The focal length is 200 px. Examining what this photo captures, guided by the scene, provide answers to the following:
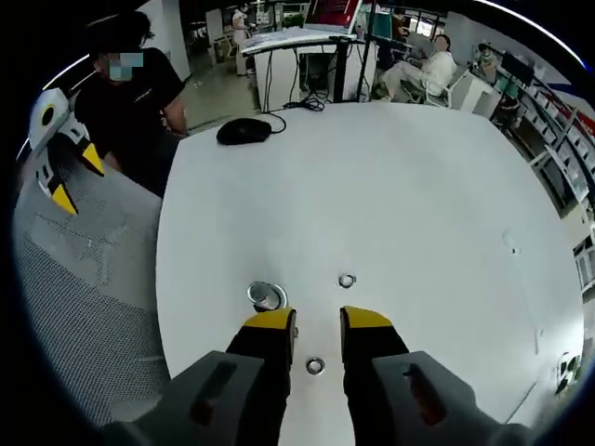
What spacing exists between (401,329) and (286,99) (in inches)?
83.95

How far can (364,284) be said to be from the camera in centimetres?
21.5

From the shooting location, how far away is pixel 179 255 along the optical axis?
0.755ft

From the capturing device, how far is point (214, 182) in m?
0.30

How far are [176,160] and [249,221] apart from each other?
0.842 ft

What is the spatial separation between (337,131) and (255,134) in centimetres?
16.1

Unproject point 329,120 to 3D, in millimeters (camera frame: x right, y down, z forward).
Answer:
(45, -223, 386)

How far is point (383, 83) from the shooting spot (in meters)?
1.75

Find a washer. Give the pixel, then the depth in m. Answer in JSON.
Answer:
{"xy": [315, 365], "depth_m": 0.169}

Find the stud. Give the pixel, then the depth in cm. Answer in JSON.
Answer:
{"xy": [267, 297], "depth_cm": 14.5}

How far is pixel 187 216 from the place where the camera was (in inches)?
10.38

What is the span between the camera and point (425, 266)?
0.732 ft

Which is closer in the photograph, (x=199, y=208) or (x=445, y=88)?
(x=199, y=208)

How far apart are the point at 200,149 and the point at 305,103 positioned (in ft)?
0.86

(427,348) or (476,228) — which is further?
(476,228)

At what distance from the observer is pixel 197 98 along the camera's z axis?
2.35m

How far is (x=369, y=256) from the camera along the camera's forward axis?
0.23 meters

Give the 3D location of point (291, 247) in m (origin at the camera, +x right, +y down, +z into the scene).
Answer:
(-0.021, 0.030, 0.239)

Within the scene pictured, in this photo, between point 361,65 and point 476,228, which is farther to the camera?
point 361,65
